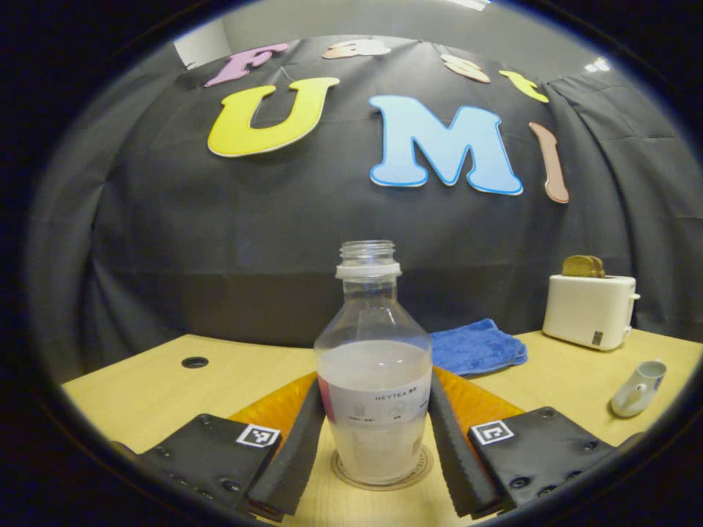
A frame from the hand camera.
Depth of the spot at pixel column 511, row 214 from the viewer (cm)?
Its depth is about 42.2 cm.
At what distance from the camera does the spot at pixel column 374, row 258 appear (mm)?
Close to 107 mm.
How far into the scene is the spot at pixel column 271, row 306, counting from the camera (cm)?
That's 41.5 cm.
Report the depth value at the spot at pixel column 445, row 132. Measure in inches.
16.3 in, roughly.
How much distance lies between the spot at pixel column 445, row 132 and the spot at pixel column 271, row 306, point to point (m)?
~0.551 m
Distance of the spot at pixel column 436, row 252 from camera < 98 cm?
Yes
